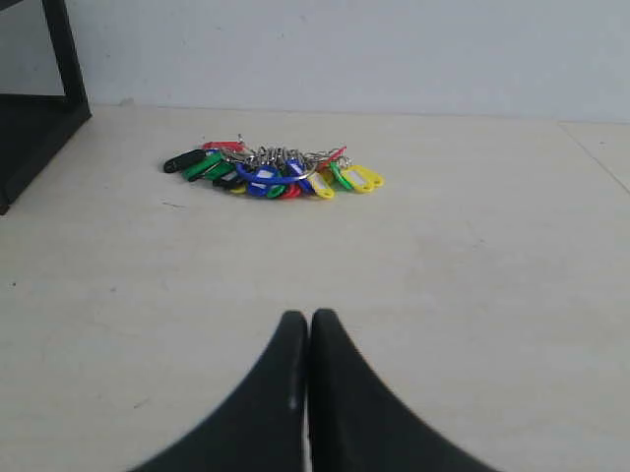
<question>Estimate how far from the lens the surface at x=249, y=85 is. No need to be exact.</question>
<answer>65cm</answer>
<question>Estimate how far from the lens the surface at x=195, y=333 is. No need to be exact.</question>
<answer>34cm</answer>
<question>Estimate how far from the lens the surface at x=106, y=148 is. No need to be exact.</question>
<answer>56cm</answer>
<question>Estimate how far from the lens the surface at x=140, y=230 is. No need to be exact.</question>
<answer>44cm</answer>
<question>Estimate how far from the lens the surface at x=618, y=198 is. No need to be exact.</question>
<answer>52cm</answer>
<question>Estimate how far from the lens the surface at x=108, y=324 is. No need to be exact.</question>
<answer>35cm</answer>
